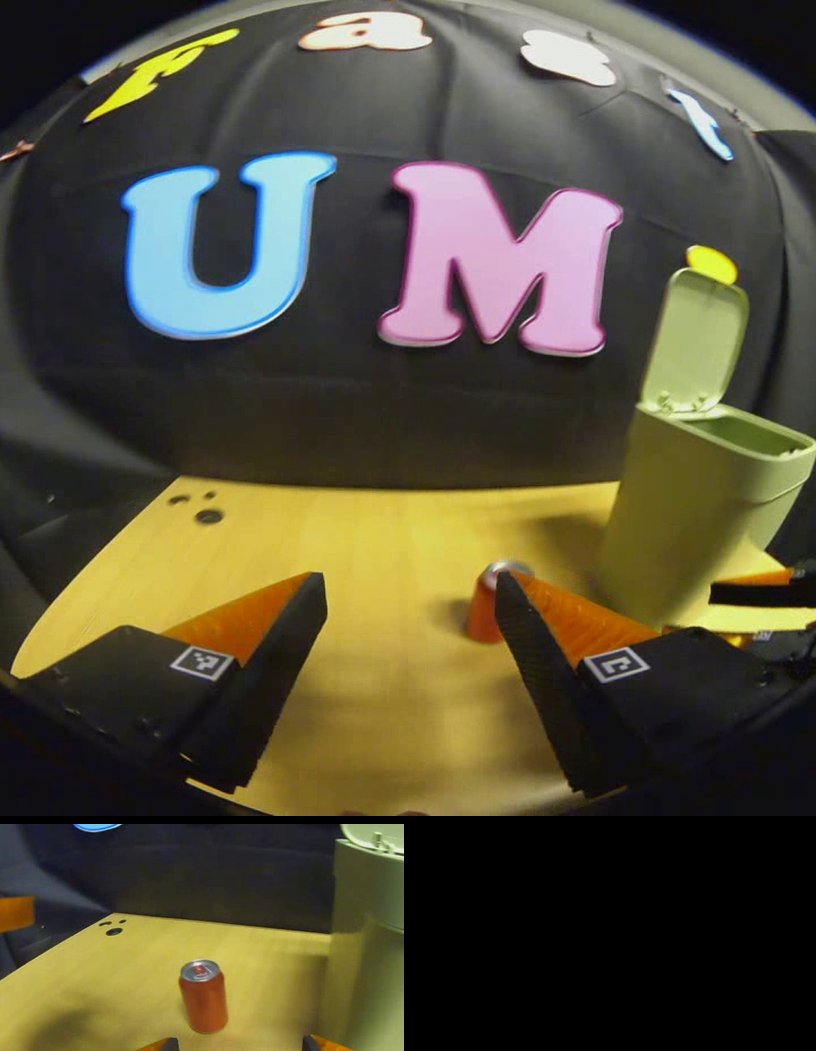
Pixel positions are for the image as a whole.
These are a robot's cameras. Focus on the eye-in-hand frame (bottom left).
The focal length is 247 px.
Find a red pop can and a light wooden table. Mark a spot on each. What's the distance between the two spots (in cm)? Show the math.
Red pop can: at (204, 996), depth ≈ 32.6 cm
Light wooden table: at (90, 984), depth ≈ 47.3 cm
Gap across the image ≈ 28.3 cm
Depth gap = 47.3 - 32.6 = 14.7 cm
Total distance = √(gap across the image² + depth gap²) = √(28.3² + 14.7²) = 31.9 cm
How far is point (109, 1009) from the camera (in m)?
0.40
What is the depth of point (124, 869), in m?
0.65
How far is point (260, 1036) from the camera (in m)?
0.35
